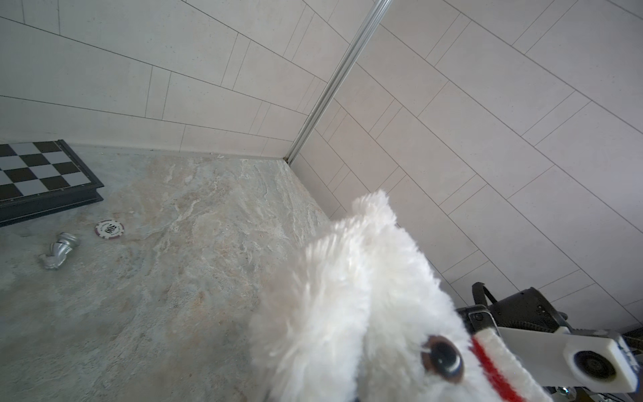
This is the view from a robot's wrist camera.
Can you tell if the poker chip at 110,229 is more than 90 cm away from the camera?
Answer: no
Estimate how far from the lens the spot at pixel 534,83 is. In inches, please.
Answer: approximately 21.7 in
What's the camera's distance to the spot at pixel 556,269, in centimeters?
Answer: approximately 57.0 cm
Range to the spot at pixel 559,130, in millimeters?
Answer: approximately 537 mm
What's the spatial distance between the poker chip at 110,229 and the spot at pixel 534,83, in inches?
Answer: approximately 38.8 in
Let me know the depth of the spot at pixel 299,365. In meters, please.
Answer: approximately 0.060 m
